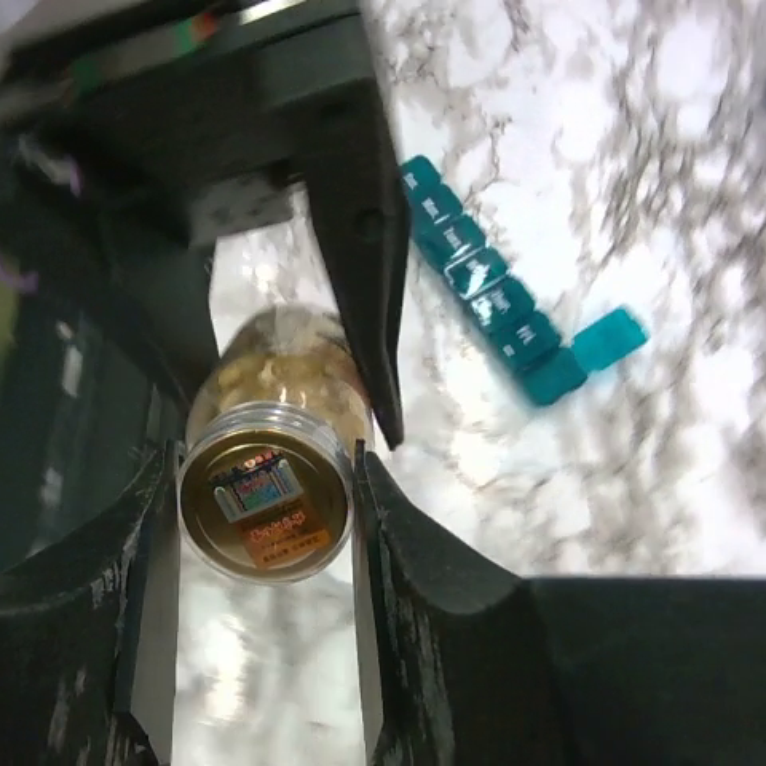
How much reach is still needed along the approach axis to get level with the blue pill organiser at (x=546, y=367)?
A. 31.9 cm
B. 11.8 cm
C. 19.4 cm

C

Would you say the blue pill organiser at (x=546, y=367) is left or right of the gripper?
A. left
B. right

B

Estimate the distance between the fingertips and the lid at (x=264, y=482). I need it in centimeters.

1.6 cm

